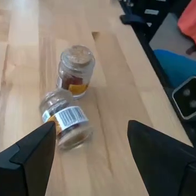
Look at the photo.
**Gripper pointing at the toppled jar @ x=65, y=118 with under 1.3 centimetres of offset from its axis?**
nope

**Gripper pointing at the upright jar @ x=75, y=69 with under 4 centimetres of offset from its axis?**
yep

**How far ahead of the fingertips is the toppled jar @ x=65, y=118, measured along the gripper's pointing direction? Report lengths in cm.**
Still 5.1 centimetres.

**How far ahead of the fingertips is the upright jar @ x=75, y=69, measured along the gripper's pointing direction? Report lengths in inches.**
About 3.7 inches along the axis.

